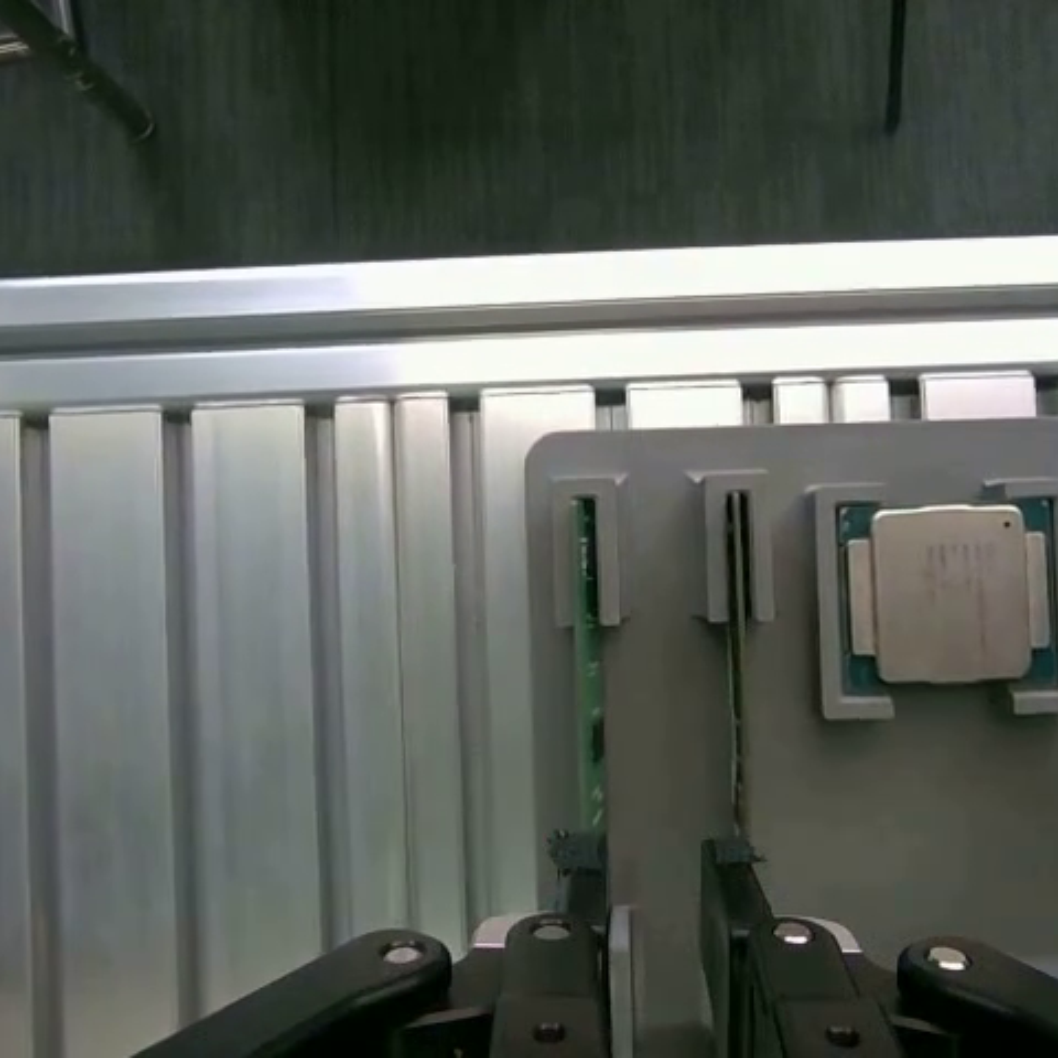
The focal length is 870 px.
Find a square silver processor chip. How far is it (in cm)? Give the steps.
Location: (948, 563)
Endpoints: (947, 505), (955, 682)
Size in the image = √((955 - 947)² + (682 - 505)²) = 177 px
Actual size ≈ 4.3 cm
Distance = focal length · actual size / size in the image = 870 · 4.3 / 177 = 21.1 cm
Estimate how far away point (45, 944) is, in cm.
23.3
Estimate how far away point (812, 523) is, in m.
0.222
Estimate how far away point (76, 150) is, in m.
1.095
